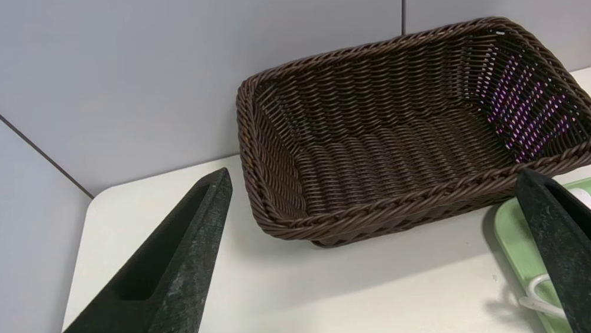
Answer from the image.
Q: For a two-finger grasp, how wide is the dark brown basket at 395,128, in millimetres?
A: Approximately 190 mm.
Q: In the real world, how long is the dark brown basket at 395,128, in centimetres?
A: Approximately 29.6 cm.
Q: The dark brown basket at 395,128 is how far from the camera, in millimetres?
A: Approximately 452 mm.
